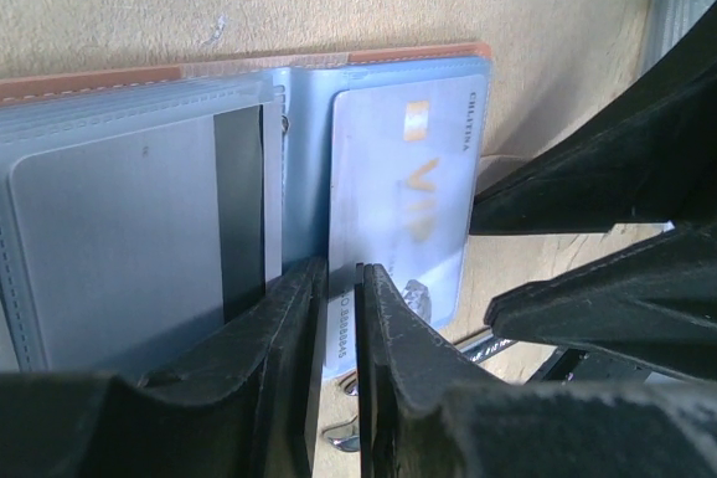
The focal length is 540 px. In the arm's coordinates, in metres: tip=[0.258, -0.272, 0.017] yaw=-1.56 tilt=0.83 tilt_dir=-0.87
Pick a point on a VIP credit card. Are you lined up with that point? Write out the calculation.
VIP credit card: pixel (405, 139)
Spot straight below the gripper: (340, 270)
Gap right in the image ≈ 0.020 m
Gap up in the image ≈ 0.035 m
Image right, in the arm's axes = (cos(yaw), sin(yaw)) = (cos(-1.56), sin(-1.56)) = (0.011, -1.000)
Image up, in the arm's axes = (-sin(yaw), cos(yaw)) = (1.000, 0.011)
Move = gap right × image right + gap up × image up = 0.020 × (0.011, -1.000) + 0.035 × (1.000, 0.011) = (0.035, -0.020) m
New position = tip + move = (0.258, -0.272) + (0.035, -0.020) = (0.293, -0.292) m
Distance to move = √(0.035² + (-0.020)²) = 0.040 m
Lined up (within 0.02 m)? 0.040 ≥ 0.02, so no
